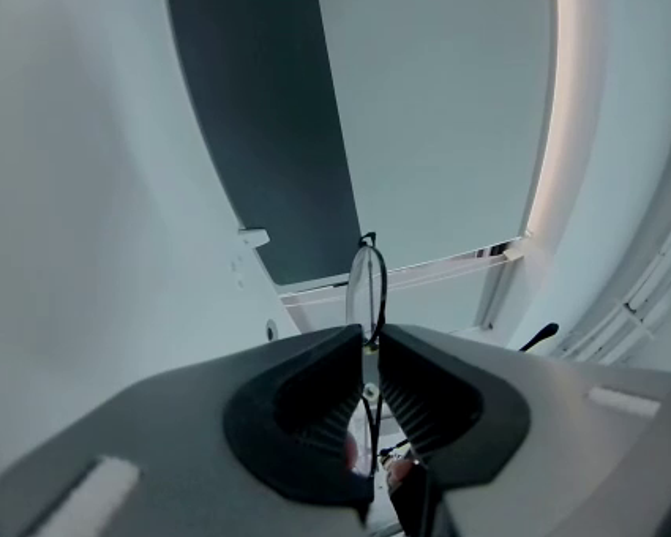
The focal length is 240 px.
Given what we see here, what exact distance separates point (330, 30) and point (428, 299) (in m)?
1.176

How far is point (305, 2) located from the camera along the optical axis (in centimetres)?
22.1

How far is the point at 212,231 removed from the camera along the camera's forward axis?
0.411m

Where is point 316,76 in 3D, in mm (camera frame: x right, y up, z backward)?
(-42, 299, -302)

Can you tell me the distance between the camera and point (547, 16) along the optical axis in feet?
0.840

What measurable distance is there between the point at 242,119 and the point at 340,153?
184 mm

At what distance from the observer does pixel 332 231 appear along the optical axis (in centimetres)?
51.2

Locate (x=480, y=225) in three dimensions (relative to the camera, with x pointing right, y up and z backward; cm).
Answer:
(55.0, 14.8, -78.8)

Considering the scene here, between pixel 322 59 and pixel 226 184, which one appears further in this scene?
pixel 226 184

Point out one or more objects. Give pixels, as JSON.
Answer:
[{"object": "glasses", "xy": [365, 285]}]

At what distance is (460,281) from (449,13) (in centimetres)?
110.3

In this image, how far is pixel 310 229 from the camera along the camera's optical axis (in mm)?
509

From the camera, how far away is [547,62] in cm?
35.5

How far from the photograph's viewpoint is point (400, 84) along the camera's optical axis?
0.455 meters

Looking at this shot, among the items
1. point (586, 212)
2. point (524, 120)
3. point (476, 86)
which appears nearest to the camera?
point (476, 86)

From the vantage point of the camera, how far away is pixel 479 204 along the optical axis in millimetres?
722

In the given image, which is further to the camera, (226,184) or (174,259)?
(226,184)

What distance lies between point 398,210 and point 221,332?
590 mm
